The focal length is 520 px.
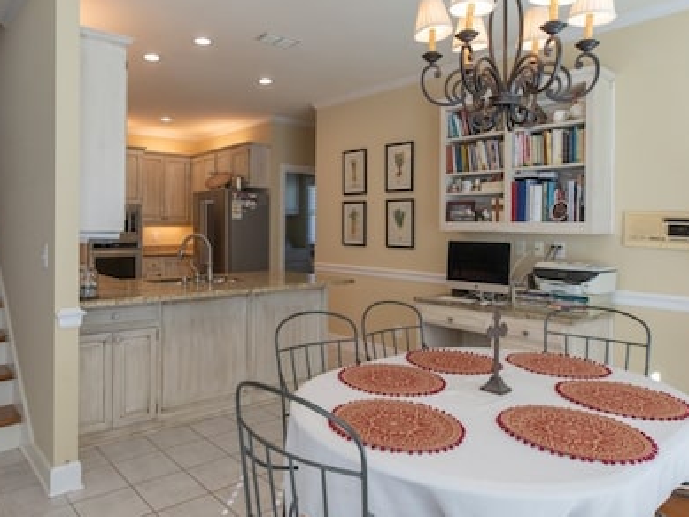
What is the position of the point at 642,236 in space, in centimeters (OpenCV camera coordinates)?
(187, -16, 369)

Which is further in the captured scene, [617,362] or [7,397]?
[617,362]

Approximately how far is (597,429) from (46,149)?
8.26ft

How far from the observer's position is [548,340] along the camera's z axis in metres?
3.54

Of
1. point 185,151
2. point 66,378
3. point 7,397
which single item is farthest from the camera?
point 185,151

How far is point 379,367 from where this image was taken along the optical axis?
7.06 feet

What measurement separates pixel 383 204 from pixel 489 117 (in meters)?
3.04

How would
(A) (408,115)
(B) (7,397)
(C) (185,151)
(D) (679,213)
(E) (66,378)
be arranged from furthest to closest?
(C) (185,151), (A) (408,115), (D) (679,213), (B) (7,397), (E) (66,378)

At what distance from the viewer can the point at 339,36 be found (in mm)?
3725

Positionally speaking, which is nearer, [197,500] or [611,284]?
[197,500]

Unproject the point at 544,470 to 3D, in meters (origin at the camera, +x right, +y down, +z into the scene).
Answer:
(0.47, 0.51, 1.39)

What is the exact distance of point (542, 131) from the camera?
12.9 feet

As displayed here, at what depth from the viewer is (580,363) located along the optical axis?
235 cm

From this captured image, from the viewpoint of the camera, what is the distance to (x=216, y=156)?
6689mm

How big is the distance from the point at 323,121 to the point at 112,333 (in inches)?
141

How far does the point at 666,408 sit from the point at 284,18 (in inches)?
115

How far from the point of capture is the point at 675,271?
3596 mm

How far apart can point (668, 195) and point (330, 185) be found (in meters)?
3.03

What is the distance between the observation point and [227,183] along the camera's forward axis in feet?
20.7

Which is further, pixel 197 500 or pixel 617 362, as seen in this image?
pixel 617 362

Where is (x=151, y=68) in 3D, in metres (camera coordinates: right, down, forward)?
(-1.71, -1.69, 4.27)

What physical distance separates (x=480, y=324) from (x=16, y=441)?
3.03 m

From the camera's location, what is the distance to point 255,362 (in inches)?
147
